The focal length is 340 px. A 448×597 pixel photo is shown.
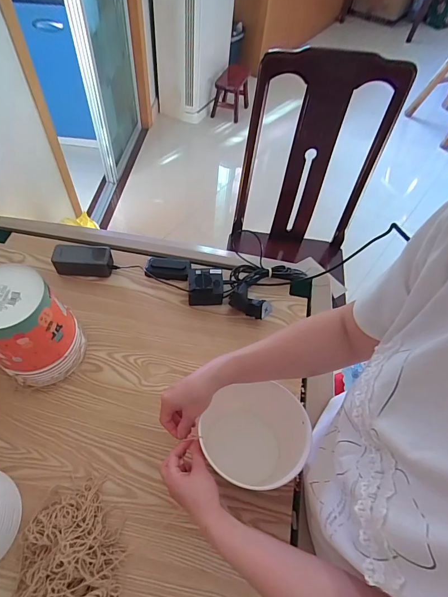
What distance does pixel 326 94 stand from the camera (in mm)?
1108

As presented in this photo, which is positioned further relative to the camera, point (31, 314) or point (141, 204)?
point (141, 204)

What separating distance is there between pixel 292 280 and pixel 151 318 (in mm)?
333

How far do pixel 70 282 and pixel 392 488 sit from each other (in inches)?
28.42

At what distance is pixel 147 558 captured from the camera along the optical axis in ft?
1.544

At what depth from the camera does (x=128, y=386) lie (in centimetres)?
63.7

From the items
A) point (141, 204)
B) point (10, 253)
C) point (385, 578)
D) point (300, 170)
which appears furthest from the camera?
point (141, 204)

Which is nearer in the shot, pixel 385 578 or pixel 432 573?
pixel 432 573

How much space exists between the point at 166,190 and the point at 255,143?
3.635ft

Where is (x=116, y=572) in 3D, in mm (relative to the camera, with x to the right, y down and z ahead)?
(-164, 419, 450)

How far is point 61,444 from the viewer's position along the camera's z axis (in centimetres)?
55.7

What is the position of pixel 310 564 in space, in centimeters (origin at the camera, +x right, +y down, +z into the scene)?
(9.2, 29.2, 34.8)

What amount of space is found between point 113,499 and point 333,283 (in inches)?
40.11

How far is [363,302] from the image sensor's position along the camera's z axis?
42.3cm

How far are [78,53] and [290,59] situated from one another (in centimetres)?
148.0

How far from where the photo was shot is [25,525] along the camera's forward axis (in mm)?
463

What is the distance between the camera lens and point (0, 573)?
43.2 centimetres

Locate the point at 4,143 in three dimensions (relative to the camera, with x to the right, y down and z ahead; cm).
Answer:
(-88.9, -60.5, 134.5)

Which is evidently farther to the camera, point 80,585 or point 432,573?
point 80,585

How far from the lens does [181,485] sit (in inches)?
16.76

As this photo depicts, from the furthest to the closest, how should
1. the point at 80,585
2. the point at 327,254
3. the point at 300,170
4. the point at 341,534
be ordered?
the point at 327,254 > the point at 300,170 > the point at 80,585 > the point at 341,534

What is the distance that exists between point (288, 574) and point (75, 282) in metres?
0.686

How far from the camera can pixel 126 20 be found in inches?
84.51
